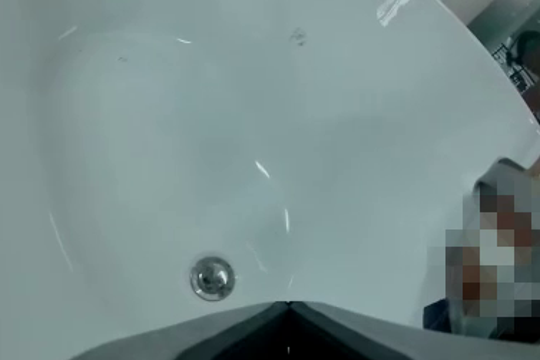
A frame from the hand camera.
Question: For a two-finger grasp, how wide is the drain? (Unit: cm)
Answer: 7 centimeters.

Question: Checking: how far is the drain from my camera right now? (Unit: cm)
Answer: 32 centimeters.

